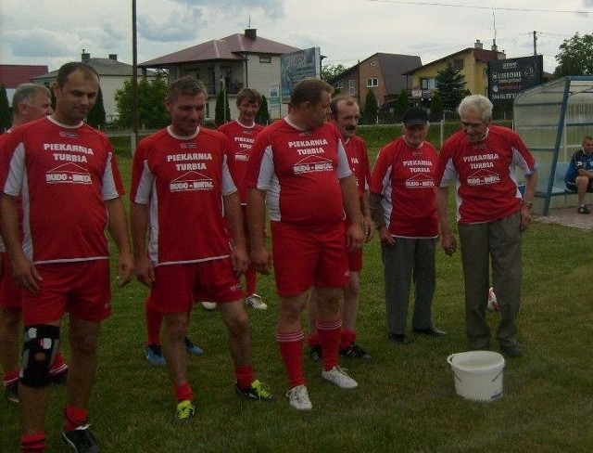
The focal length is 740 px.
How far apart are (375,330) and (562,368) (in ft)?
6.17

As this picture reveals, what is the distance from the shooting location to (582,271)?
29.3ft

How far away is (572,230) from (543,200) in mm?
2341

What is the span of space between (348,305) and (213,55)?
217 ft

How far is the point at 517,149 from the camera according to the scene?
234 inches

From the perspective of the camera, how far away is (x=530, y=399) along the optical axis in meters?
4.95

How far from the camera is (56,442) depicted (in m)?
4.48

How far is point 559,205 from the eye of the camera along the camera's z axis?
1530 cm

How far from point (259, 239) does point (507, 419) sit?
195cm

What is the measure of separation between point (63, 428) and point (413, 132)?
3633mm

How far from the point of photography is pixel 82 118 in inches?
163

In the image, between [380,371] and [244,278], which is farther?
[244,278]

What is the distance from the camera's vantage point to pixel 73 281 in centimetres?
407

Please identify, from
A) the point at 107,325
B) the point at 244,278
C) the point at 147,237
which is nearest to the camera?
the point at 147,237

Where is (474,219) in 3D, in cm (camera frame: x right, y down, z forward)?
(144, -6, 598)

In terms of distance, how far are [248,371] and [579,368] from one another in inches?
98.2

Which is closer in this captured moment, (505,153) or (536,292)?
(505,153)

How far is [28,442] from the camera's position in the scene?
4.00 metres

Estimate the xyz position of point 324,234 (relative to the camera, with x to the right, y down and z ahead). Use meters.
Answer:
(0.19, 0.05, 4.96)

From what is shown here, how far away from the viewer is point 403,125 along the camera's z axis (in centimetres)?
640

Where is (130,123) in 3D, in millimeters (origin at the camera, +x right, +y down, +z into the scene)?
(-12627, -7773, 56281)

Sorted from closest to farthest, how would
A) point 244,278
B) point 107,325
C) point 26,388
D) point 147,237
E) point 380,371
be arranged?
point 26,388
point 147,237
point 380,371
point 107,325
point 244,278

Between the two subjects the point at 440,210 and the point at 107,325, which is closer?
the point at 440,210
